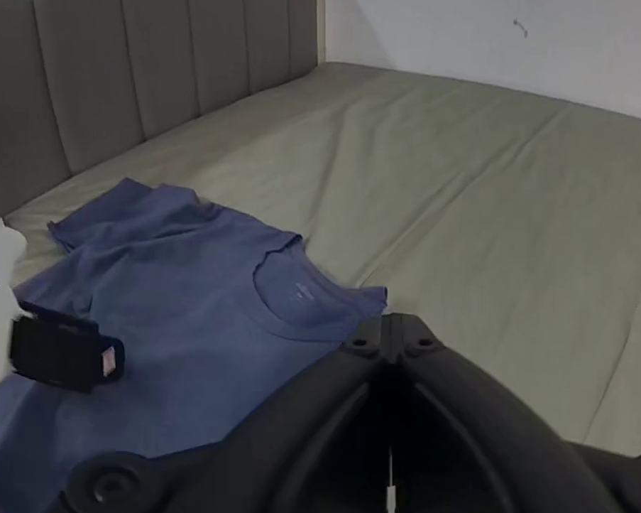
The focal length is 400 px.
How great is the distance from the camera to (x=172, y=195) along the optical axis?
0.55m

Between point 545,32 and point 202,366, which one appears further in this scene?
point 545,32

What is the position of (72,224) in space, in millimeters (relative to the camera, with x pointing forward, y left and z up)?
(520, 358, 24)

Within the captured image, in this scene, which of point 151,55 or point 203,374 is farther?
point 151,55

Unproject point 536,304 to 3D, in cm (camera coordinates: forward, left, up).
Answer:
(37.3, -21.5, -5.8)

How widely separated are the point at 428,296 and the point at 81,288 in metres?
0.38

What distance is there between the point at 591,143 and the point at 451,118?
289 millimetres

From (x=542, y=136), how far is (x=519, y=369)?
0.52 m

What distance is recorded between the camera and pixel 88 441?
289mm

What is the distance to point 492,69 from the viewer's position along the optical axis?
883 millimetres

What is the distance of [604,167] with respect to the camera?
1.829ft

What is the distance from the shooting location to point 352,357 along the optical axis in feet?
0.31

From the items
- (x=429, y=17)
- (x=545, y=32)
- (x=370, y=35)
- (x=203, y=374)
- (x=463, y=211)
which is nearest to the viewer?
(x=203, y=374)

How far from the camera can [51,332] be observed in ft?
0.90

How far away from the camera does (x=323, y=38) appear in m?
1.09

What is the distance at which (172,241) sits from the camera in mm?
486

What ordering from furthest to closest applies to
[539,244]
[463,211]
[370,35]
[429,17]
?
[370,35] → [429,17] → [463,211] → [539,244]

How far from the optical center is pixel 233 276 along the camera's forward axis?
43.8 cm

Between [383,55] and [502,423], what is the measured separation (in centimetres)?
114.4

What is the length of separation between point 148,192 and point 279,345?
346 millimetres

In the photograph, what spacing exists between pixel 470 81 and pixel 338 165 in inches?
22.05

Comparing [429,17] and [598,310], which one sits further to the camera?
[429,17]

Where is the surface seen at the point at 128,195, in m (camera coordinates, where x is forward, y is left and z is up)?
(0.573, 0.293, 0.078)
